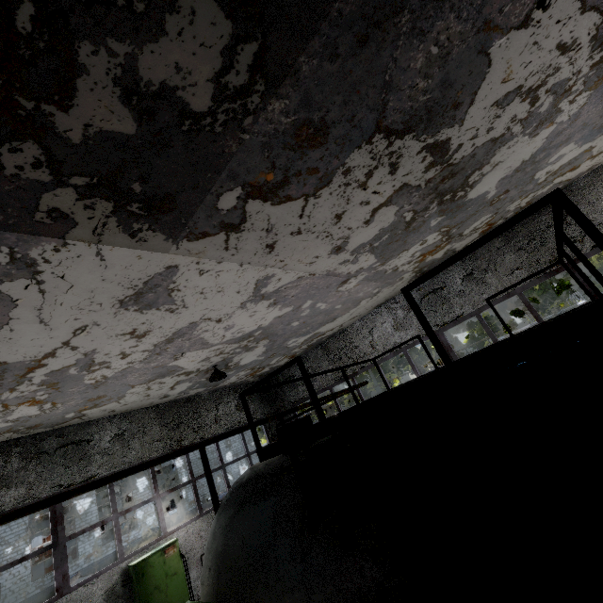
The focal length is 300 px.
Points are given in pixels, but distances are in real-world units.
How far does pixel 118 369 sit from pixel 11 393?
190 centimetres

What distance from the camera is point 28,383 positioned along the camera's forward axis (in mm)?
6152

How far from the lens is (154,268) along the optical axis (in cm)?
452

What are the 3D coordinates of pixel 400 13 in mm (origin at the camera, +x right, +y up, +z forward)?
(898, 2599, 2723)

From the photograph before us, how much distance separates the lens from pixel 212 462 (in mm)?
35125

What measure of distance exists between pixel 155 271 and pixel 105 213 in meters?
1.35

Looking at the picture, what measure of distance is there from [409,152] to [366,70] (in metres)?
1.67

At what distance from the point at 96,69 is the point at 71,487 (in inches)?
444

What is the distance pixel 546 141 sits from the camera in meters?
5.75

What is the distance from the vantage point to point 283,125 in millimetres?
3252

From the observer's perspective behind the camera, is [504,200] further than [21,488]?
No

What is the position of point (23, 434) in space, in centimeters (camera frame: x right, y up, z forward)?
(-809, -387, 876)

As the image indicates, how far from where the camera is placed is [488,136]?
4863mm

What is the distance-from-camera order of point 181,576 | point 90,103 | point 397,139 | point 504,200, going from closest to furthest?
point 90,103
point 397,139
point 504,200
point 181,576

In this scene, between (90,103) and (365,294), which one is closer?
(90,103)

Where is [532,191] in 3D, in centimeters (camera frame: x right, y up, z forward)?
(589, 279, 768)

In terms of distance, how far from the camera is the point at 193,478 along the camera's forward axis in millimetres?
11320

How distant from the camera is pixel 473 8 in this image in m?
2.95

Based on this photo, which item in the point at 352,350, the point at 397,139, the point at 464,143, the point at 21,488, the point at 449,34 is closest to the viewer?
the point at 449,34

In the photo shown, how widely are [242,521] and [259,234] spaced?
4.45 meters

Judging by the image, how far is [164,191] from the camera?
134 inches

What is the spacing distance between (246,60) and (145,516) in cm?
3712

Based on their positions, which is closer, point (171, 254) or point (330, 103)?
point (330, 103)
